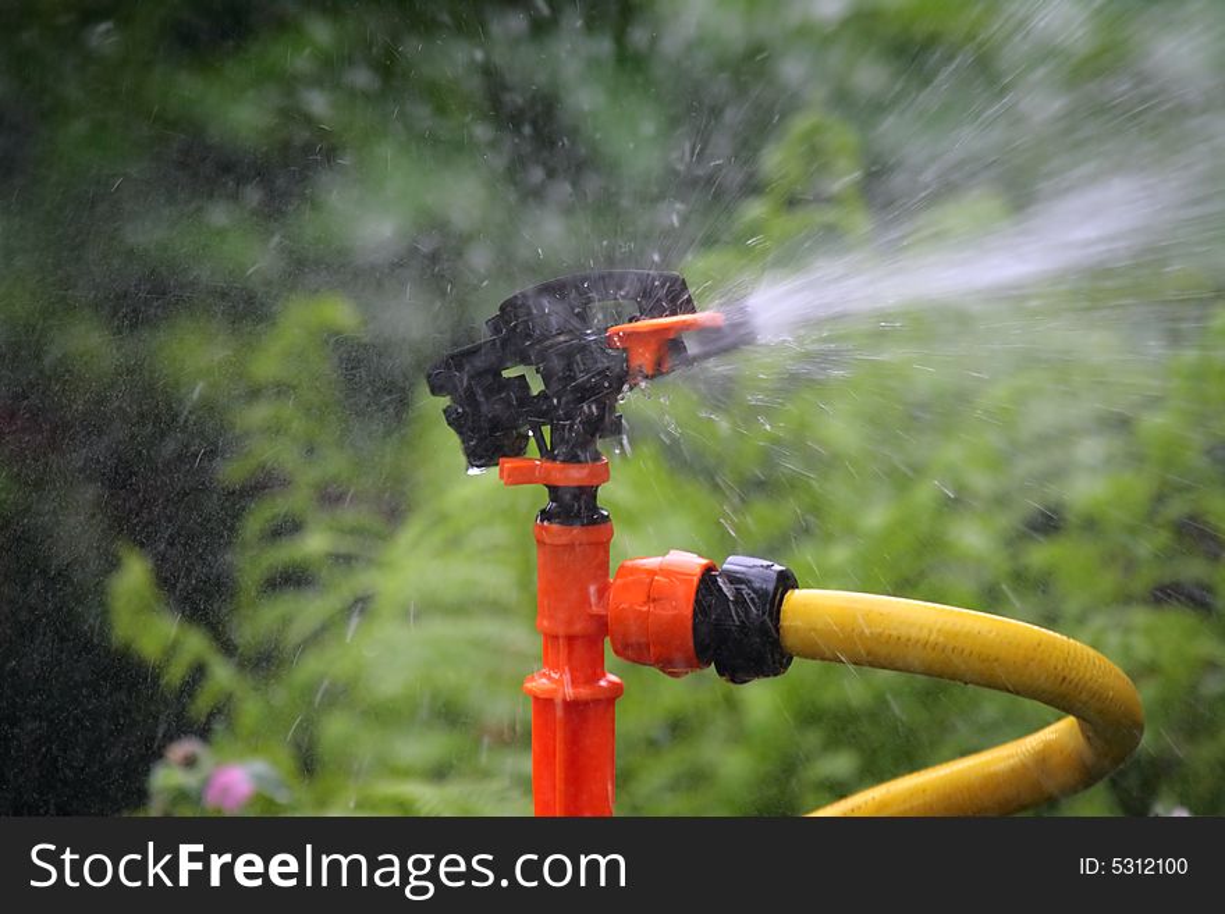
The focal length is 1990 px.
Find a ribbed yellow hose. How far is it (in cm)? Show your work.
Position in the image: (976, 665)
Endpoints: (781, 618), (1126, 757)
Apparent span = √((1126 - 781)² + (757 - 618)²) = 372 px
Actual span ≈ 10.5 cm
Distance = focal length × actual span / apparent span = 1990 × 10.5 / 372 = 56.2 cm
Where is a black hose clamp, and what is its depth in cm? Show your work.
Position in the image: (742, 618)
Endpoints: (738, 682), (746, 555)
Apparent span = √((746 - 738)² + (682 - 555)²) = 127 px
Actual span ≈ 3.7 cm
Distance = focal length × actual span / apparent span = 1990 × 3.7 / 127 = 58.0 cm
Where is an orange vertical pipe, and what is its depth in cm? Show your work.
Position in the image: (574, 674)
Endpoints: (574, 526), (574, 813)
Apparent span = 813 - 526 = 287 px
Actual span ≈ 8.6 cm
Distance = focal length × actual span / apparent span = 1990 × 8.6 / 287 = 59.6 cm
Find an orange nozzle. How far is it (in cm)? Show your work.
Position in the image: (656, 340)
Endpoints: (614, 348), (721, 313)
Apparent span = √((721 - 614)² + (348 - 313)²) = 113 px
Actual span ≈ 3.3 cm
Distance = focal length × actual span / apparent span = 1990 × 3.3 / 113 = 58.1 cm
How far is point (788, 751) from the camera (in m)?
0.762
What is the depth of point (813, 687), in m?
0.767
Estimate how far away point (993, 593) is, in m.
0.771
